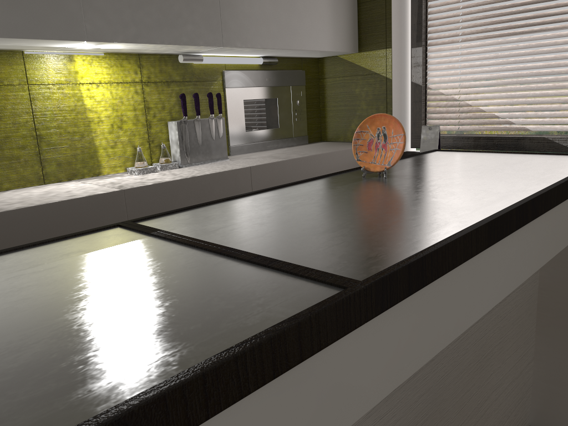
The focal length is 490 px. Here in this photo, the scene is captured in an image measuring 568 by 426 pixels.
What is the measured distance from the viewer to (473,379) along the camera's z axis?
5.04 ft

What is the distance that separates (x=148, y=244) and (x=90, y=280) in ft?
0.61

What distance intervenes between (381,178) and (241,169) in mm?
911

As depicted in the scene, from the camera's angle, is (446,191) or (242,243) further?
(446,191)

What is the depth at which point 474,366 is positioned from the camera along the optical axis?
1531 mm

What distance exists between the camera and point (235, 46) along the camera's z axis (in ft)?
7.60

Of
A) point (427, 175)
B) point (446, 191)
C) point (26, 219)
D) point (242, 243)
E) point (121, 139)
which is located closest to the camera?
point (242, 243)

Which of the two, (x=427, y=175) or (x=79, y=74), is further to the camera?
(x=79, y=74)

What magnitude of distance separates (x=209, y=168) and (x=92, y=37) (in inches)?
29.2

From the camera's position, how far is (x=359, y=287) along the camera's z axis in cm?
65

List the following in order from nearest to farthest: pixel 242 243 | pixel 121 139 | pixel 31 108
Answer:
pixel 242 243 < pixel 31 108 < pixel 121 139

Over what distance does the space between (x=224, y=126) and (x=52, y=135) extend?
2.73 ft

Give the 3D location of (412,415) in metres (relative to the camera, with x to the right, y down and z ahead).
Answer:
(0.33, 0.52, 1.26)

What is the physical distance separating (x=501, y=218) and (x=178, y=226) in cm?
66

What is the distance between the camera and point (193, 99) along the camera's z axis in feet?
8.46

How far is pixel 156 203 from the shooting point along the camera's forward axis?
77.3 inches

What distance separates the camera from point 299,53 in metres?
2.82

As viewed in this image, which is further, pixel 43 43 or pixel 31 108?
pixel 31 108

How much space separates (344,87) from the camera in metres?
3.14

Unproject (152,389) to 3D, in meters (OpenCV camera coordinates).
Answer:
(-0.12, 0.16, 0.45)

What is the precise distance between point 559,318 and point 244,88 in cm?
193

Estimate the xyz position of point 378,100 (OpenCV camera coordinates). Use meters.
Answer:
(0.57, -0.69, 2.99)

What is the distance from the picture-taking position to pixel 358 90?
3.07 meters
